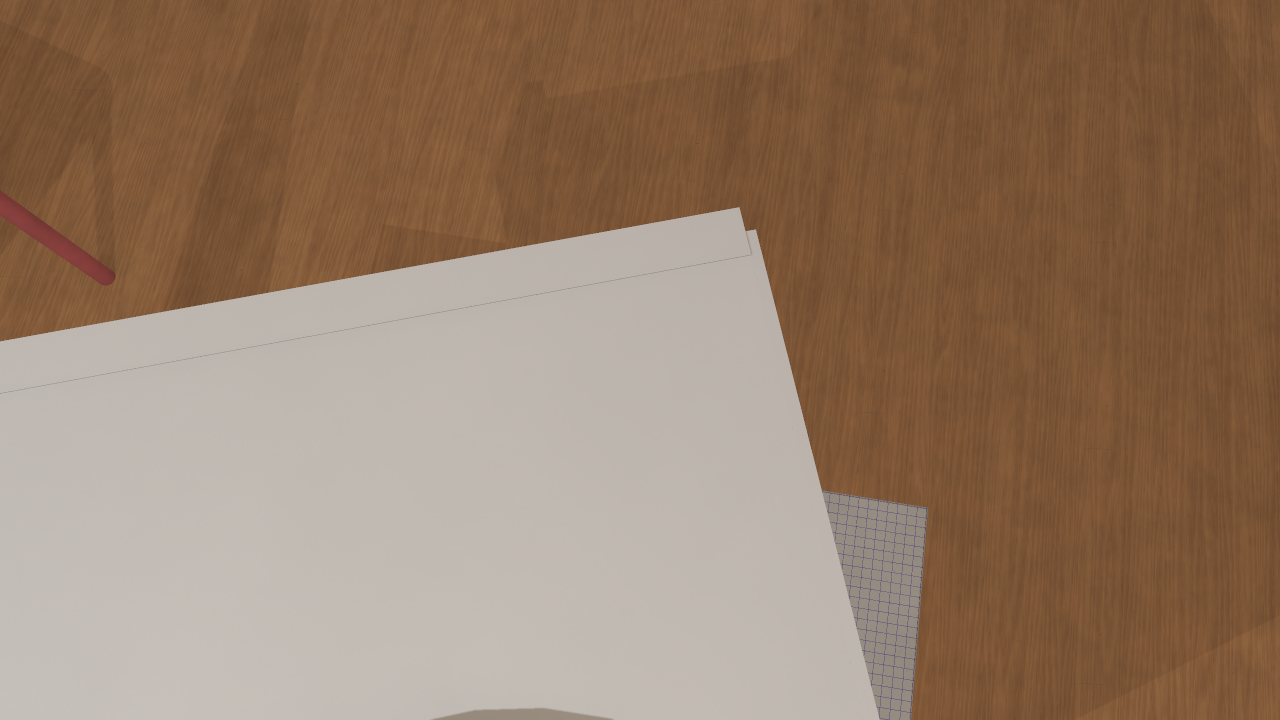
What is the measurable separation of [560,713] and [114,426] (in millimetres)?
157

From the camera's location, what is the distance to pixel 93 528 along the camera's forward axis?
0.920ft

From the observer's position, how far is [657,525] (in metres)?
0.281

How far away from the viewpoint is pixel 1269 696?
4.690ft

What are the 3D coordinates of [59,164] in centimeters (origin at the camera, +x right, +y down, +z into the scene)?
(-99.9, -33.6, 167.2)

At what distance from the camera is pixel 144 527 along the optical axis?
0.281 metres

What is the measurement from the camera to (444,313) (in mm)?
299

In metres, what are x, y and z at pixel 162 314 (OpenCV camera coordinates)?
(-0.147, -0.014, 0.299)

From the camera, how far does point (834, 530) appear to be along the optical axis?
0.812 m

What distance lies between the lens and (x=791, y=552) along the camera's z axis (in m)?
0.279

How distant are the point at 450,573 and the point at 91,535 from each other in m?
0.105

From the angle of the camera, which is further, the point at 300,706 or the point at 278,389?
the point at 278,389

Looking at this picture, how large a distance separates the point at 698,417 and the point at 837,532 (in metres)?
0.556

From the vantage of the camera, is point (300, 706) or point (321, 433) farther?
point (321, 433)

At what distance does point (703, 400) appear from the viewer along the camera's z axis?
29.2 centimetres

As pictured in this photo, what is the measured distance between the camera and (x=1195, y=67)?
173.2cm

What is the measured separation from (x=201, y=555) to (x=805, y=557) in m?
0.173

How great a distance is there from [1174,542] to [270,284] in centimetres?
149.4

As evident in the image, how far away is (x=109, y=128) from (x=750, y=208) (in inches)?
44.16

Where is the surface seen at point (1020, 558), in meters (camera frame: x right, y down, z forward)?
(0.582, 0.303, 1.486)
